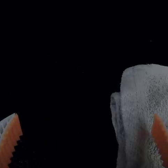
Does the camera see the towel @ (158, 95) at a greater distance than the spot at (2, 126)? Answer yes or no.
yes
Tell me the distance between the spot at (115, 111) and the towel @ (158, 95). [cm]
4.1cm
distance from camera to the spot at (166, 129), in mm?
98mm
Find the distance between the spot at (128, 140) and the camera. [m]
0.141m
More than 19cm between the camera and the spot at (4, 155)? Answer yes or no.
no
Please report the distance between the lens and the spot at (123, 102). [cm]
14.8cm
